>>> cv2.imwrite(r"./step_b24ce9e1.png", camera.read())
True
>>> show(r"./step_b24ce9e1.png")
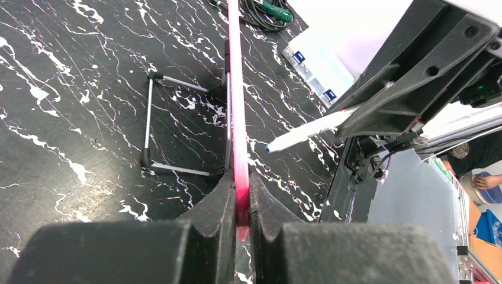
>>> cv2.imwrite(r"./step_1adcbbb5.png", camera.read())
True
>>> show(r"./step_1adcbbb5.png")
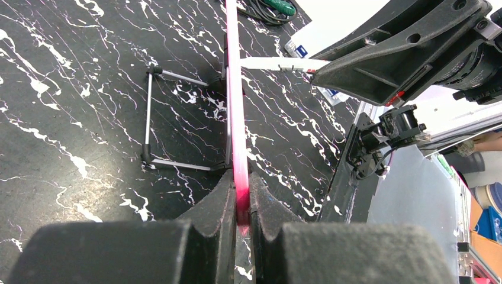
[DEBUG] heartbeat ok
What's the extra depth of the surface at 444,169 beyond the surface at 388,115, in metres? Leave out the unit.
0.342
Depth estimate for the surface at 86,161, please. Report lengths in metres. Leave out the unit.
0.306
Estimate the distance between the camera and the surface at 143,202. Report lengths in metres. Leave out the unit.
0.325
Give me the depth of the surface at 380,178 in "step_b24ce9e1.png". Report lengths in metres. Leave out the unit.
0.664
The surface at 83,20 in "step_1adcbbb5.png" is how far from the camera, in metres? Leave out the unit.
0.368
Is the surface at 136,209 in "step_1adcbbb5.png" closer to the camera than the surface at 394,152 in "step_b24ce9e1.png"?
Yes
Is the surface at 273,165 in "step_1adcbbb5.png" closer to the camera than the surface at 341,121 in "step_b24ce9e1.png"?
No
